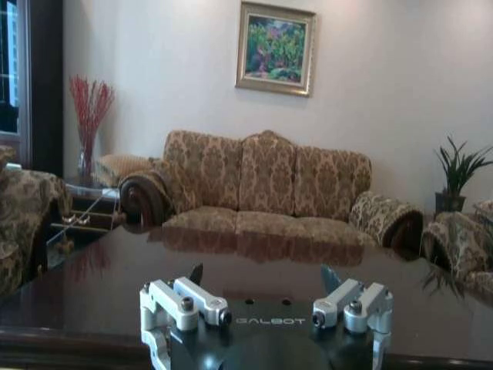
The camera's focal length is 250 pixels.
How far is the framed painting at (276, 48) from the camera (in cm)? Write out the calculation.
Physical size ≈ 78.9 cm
Opposite edges: (239, 46), (313, 51)
Size in the image = √((313 − 239)² + (51 − 46)²) = 74 px
Distance = focal length × physical size / size in the image = 250 × 78.9 / 74 = 266.6 cm
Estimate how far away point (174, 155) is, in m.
2.410
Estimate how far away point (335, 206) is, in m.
2.422
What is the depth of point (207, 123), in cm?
273.5
